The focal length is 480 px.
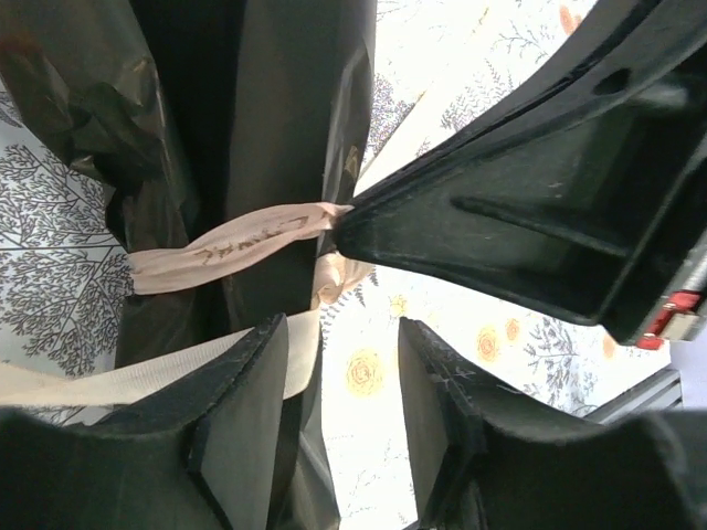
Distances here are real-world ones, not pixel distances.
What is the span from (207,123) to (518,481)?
153mm

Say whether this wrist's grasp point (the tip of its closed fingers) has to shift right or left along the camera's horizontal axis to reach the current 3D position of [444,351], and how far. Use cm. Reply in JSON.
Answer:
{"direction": "right", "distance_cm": 2.4}

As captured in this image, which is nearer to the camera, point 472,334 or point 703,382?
point 472,334

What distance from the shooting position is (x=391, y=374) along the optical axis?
0.335m

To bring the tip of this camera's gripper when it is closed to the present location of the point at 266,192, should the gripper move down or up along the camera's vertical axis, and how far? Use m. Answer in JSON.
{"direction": "up", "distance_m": 0.045}

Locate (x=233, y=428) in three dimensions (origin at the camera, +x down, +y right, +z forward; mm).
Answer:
(27, -20, 78)

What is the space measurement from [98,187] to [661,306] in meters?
0.226

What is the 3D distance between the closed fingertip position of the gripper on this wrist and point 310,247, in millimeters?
28

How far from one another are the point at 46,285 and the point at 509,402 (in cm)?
20.1

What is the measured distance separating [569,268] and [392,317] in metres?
0.204

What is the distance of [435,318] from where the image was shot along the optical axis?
0.372m

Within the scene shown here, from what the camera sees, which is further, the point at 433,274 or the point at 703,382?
the point at 703,382

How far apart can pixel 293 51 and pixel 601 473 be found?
15.2 centimetres

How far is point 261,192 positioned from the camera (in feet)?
0.530

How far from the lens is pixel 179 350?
6.54 inches

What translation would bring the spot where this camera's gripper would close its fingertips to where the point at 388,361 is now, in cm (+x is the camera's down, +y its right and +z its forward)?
(4.8, 2.8, 18.5)

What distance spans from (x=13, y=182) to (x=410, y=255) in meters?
0.174

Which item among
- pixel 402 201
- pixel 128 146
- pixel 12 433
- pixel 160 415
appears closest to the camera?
pixel 12 433

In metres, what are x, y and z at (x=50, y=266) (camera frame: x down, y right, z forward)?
(0.001, -0.132, 0.204)

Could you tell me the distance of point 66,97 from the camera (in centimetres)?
15.5

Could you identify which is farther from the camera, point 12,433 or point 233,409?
point 233,409

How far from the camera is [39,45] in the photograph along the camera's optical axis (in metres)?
0.145

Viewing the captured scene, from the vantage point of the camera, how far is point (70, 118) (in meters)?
0.163

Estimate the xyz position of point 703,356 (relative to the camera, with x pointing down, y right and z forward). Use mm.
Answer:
(140, 536, 722)

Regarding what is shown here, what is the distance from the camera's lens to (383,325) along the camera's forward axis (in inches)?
13.13

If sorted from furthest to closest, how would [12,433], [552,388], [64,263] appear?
[552,388] → [64,263] → [12,433]

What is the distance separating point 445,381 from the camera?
0.298 ft
